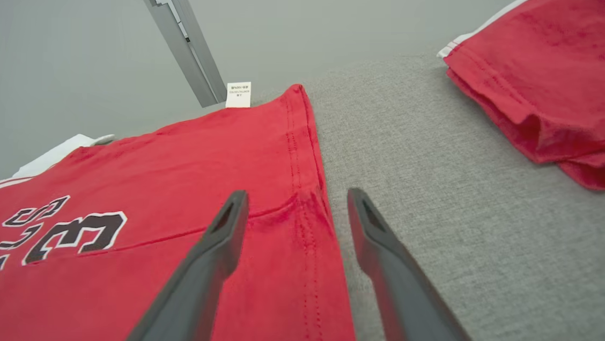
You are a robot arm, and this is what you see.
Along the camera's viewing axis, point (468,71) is 0.20 meters out.
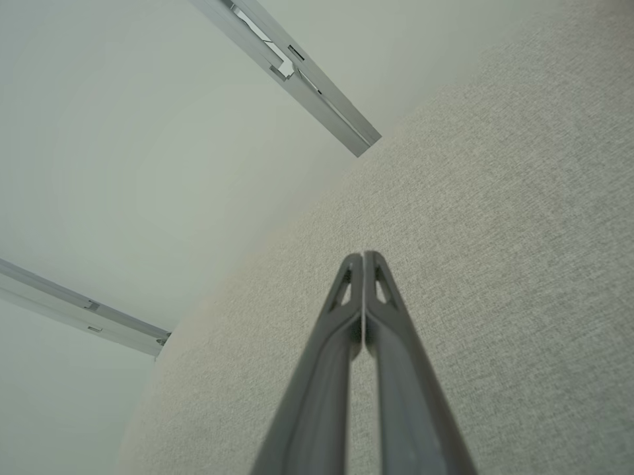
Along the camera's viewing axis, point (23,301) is 1.01 meters out.
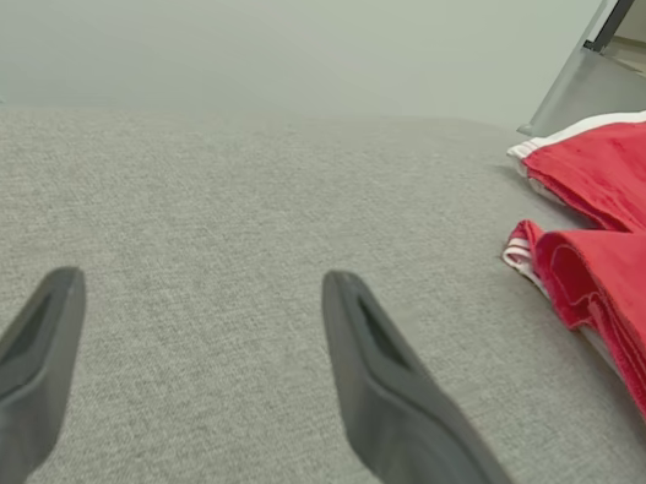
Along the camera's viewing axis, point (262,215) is 0.28 meters out.
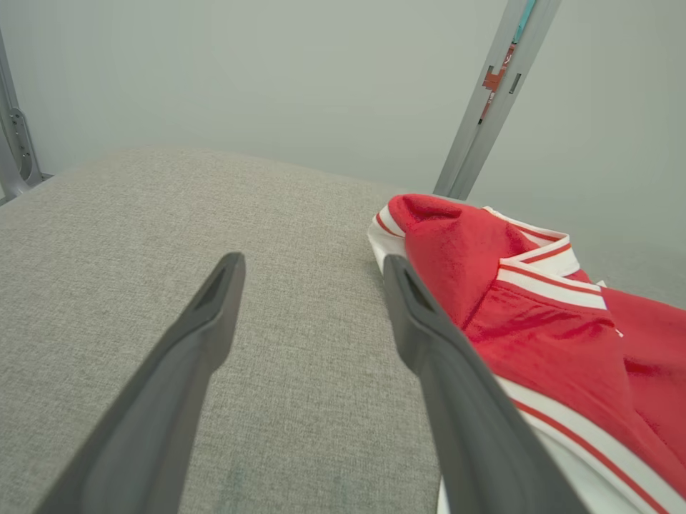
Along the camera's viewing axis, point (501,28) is 0.59 meters out.
